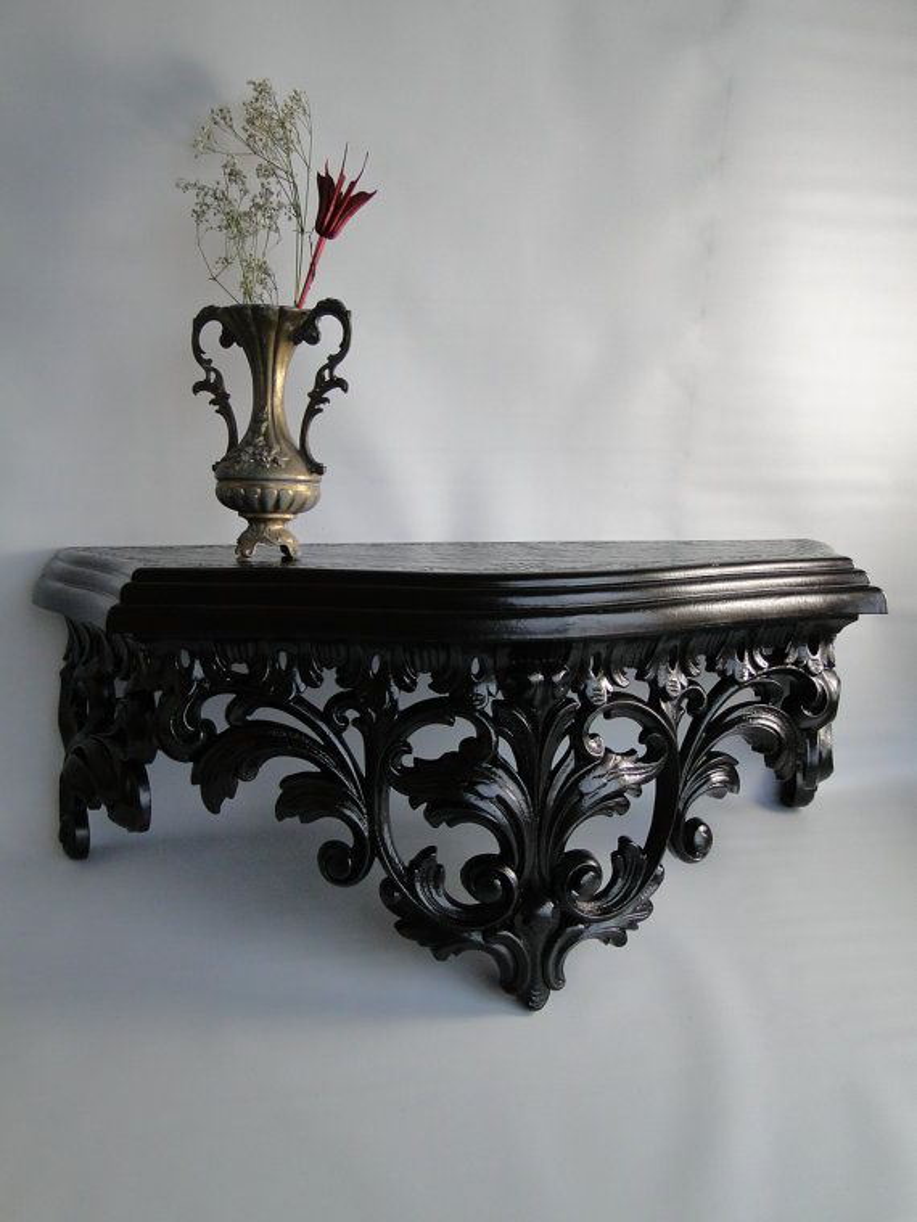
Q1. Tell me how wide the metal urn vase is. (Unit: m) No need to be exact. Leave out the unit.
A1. 0.1

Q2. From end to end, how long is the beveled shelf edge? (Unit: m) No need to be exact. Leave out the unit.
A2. 0.5

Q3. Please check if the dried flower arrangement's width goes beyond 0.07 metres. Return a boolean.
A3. True

